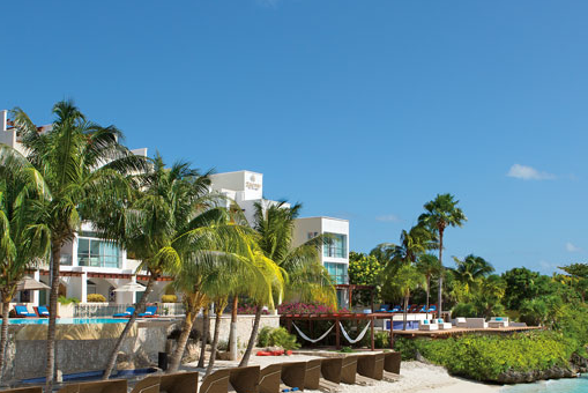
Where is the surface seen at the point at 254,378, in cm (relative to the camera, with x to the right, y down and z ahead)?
(-129, 604, 2132)

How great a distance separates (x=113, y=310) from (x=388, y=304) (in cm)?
3027

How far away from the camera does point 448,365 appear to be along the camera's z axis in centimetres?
3192

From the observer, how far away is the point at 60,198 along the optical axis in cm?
1798

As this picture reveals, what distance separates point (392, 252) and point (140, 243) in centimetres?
3444

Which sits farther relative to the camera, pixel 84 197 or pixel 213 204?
pixel 213 204

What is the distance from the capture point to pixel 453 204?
50.7 meters

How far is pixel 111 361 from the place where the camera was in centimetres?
2018

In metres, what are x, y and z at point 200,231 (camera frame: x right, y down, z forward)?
(-2.84, 1.11, 20.07)

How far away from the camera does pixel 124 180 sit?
18793 mm

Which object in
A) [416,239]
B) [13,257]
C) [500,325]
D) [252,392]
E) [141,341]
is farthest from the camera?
[416,239]

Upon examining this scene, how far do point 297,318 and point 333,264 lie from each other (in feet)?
68.7

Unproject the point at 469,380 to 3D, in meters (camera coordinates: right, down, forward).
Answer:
(8.57, 9.01, 31.09)

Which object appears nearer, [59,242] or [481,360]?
[59,242]

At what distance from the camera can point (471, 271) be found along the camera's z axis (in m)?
53.6

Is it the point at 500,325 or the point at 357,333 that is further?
the point at 500,325

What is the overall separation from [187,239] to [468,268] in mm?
38128

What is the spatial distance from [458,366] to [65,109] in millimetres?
22243

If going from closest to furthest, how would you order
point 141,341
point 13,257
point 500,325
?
1. point 13,257
2. point 141,341
3. point 500,325

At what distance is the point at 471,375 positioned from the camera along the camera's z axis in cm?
3144

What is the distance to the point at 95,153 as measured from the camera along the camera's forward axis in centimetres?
1946

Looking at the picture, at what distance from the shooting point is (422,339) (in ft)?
111

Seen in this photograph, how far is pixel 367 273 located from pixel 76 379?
34799 mm
